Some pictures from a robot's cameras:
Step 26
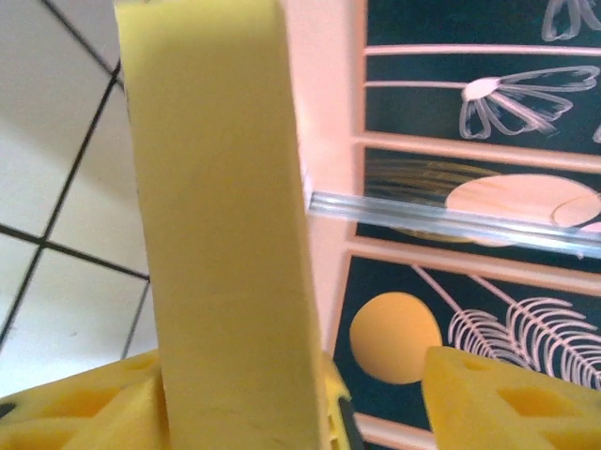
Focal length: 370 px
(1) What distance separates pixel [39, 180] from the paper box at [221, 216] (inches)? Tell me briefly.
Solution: Pixel [39, 180] and the paper box at [221, 216] are 6.3 inches apart.
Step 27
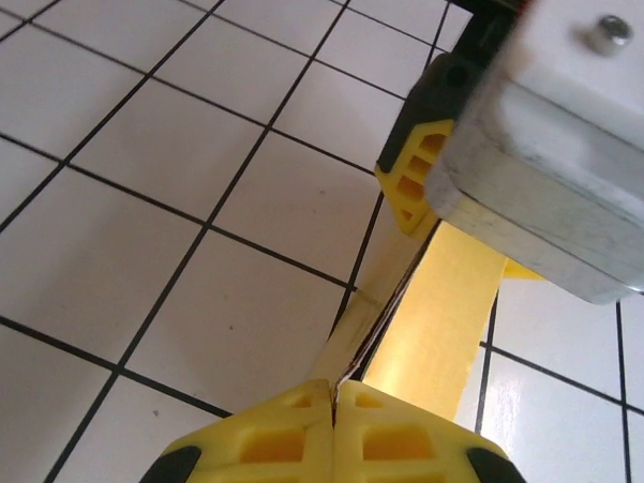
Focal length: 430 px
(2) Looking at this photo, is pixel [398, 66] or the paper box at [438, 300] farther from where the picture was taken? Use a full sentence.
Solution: Of pixel [398, 66] and the paper box at [438, 300], the one farther from the camera is pixel [398, 66].
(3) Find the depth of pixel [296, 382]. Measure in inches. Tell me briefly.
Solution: The scene depth at pixel [296, 382] is 9.3 inches.
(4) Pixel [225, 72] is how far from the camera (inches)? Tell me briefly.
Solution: The depth of pixel [225, 72] is 13.7 inches.
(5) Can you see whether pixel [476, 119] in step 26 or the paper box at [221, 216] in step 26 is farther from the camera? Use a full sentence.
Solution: Measured from the camera, the farther of pixel [476, 119] in step 26 and the paper box at [221, 216] in step 26 is pixel [476, 119] in step 26.
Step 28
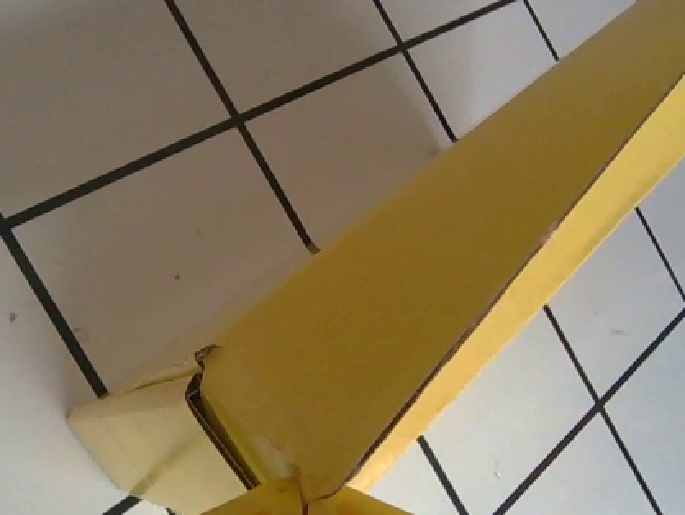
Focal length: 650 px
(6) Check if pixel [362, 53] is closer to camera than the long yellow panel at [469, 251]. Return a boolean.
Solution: False
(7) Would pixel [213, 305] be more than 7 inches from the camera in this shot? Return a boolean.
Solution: True
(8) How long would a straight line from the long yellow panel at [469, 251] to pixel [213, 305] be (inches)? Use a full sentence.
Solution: Measured in 3D, the distance from the long yellow panel at [469, 251] to pixel [213, 305] is 5.5 inches.
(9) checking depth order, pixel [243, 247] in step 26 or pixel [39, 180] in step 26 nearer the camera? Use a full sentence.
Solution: The nearer to the camera, of pixel [243, 247] in step 26 and pixel [39, 180] in step 26, is pixel [243, 247] in step 26.
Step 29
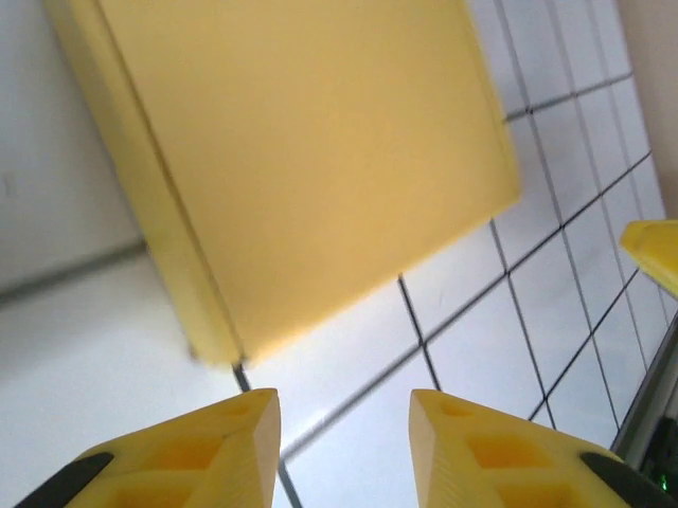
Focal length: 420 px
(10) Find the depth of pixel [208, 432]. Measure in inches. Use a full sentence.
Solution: Seen from the camera, pixel [208, 432] lies at a depth of 2.8 inches.
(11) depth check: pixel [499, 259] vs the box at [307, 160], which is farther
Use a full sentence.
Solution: Between pixel [499, 259] and the box at [307, 160], the one lying at greater depth is pixel [499, 259].
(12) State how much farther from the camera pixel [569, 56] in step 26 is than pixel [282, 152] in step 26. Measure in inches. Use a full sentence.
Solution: The difference in camera distance, pixel [569, 56] in step 26 minus pixel [282, 152] in step 26, is 11.9 inches.
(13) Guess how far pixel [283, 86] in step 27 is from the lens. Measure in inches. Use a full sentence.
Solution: Measured from the camera, pixel [283, 86] in step 27 is 14.0 inches away.
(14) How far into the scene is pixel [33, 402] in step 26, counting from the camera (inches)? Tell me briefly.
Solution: The scene depth at pixel [33, 402] in step 26 is 2.5 inches.
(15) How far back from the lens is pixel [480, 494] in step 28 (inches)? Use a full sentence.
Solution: Relative to the camera, pixel [480, 494] in step 28 sits at a depth of 11.1 inches.
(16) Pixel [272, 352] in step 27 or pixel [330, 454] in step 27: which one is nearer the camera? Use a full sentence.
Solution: Pixel [272, 352] in step 27 and pixel [330, 454] in step 27 differ in depth, and the closer of them is pixel [330, 454] in step 27.
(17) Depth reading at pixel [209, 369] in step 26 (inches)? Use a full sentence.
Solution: Measured from the camera, pixel [209, 369] in step 26 is 2.6 inches away.
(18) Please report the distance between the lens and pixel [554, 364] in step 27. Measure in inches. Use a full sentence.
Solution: The camera sees pixel [554, 364] in step 27 at a depth of 11.1 inches.
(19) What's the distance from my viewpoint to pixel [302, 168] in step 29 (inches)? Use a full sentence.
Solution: Relative to the camera, pixel [302, 168] in step 29 sits at a depth of 6.0 inches.
